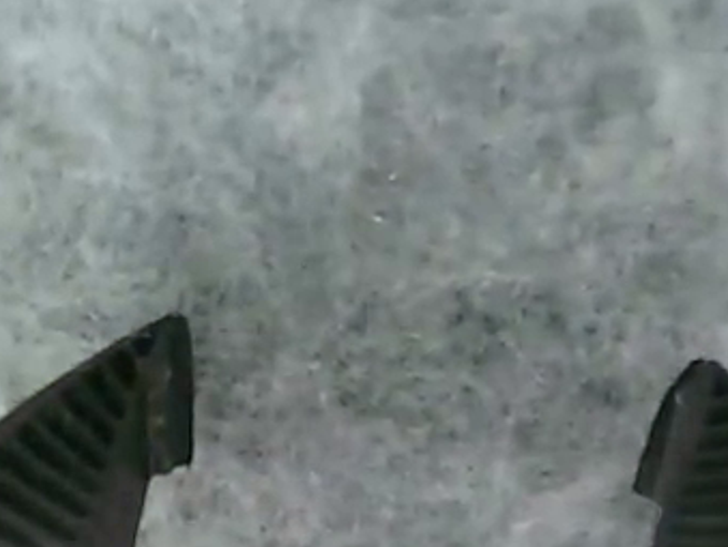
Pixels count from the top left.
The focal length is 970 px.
viewer distance to point column 151, row 39 ... 11.1cm.
point column 555, row 503/point column 194, row 207 farther from lens ... Point column 555, row 503.
point column 527, row 58 observed depth ... 11.9cm.
camera-to-point column 686, row 301 distance ... 13.2cm.
viewer distance to point column 503, row 121 ... 12.1cm.
point column 278, row 183 distance from viewpoint ... 11.9cm.
